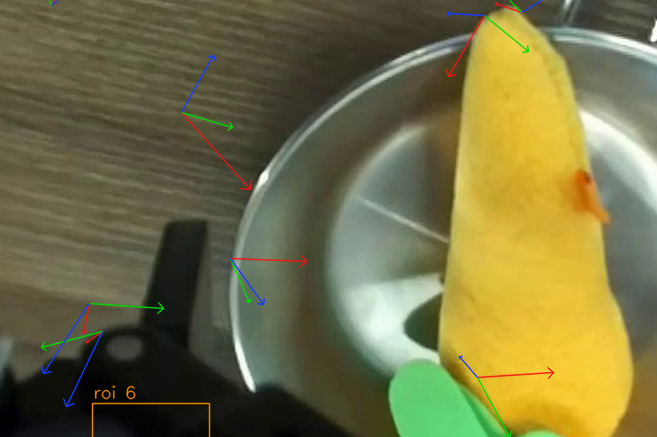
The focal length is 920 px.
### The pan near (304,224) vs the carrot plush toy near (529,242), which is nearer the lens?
the carrot plush toy

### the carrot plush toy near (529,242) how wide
3.5 centimeters

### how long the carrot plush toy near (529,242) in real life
9.3 centimeters

